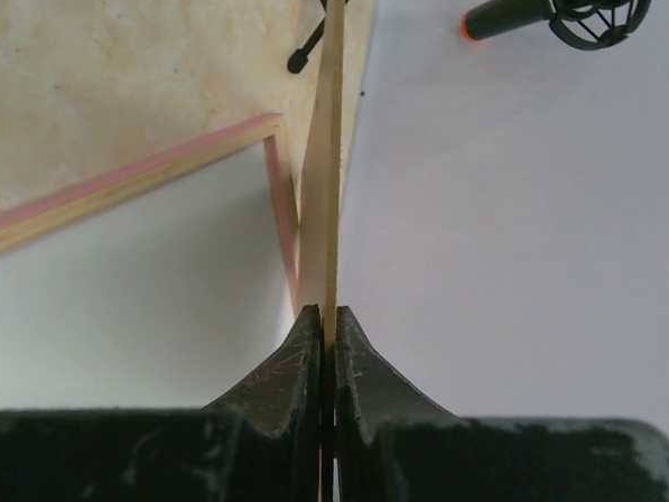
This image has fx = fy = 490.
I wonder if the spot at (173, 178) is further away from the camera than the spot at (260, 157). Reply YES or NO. NO.
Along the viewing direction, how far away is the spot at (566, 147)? 474 millimeters.
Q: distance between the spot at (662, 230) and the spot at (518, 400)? 226 millimeters.
